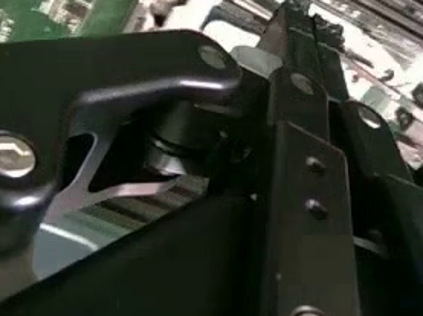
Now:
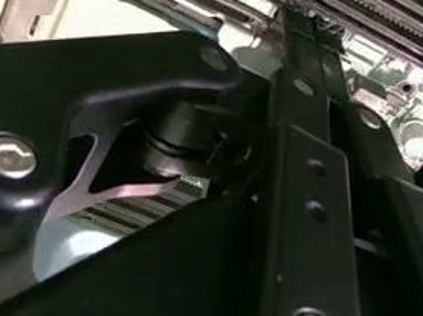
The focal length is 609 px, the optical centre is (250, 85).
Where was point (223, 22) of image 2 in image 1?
hidden
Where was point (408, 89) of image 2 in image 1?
out of view
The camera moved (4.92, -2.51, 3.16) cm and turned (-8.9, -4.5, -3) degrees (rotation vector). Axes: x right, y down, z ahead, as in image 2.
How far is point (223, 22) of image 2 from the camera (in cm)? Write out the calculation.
Same point in image 1: hidden, so can't triangulate
Depth ≈ 16.5 cm
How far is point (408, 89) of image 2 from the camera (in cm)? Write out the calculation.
Same point in image 1: out of view, so can't triangulate
Depth ≈ 18.2 cm
